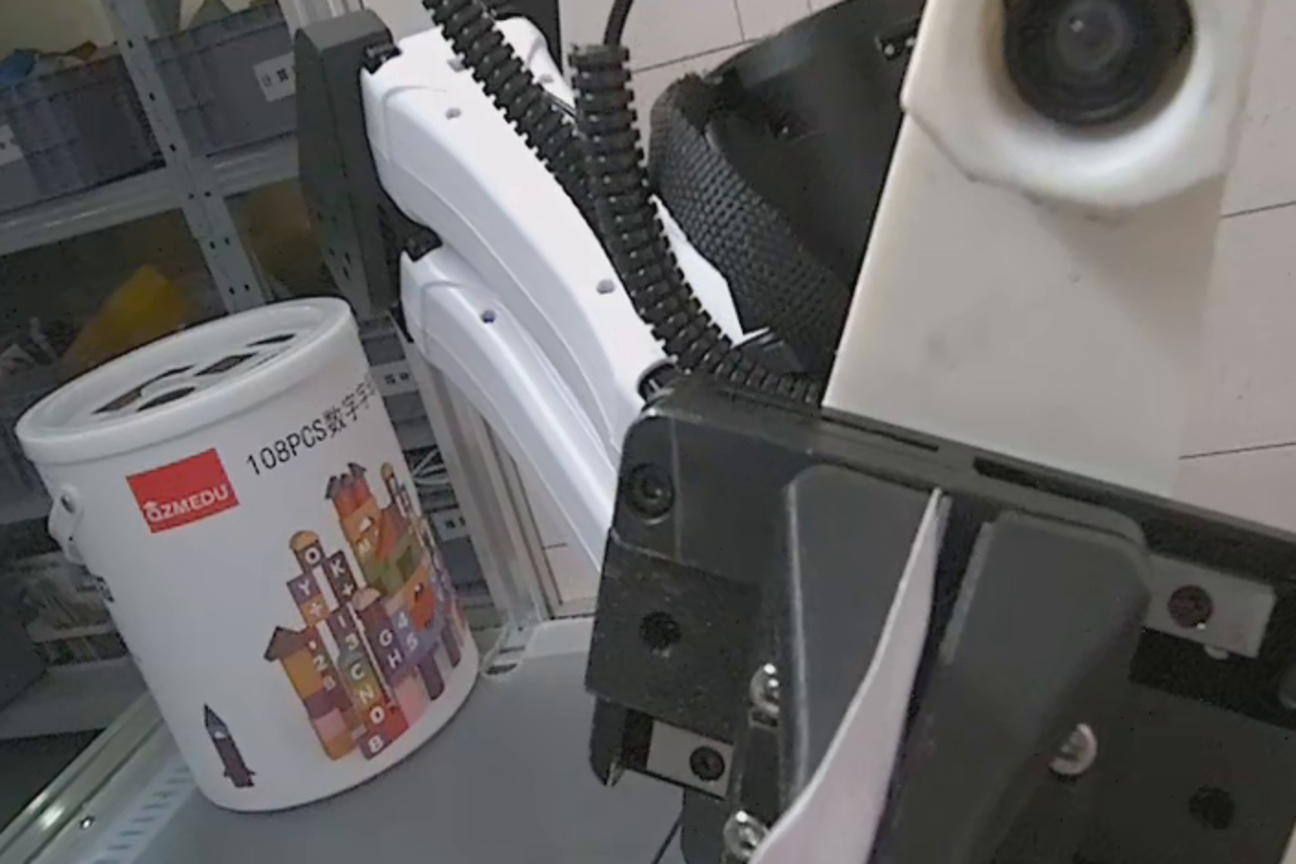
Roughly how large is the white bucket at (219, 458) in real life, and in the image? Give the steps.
Actual size ≈ 26.4 cm
Opposite edges: (169, 336), (340, 790)
Size in the image = √((340 - 169)² + (790 - 336)²) = 485 px
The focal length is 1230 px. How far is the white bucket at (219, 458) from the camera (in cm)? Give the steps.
Distance from the camera = focal length · actual size / size in the image = 1230 · 26.4 / 485 = 67.0 cm
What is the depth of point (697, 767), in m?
0.201
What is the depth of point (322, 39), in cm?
39.6
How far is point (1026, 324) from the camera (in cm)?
15.8
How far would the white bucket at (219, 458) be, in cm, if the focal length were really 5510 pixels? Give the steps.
Distance from the camera = focal length · actual size / size in the image = 5510 · 26.4 / 485 = 299.9 cm
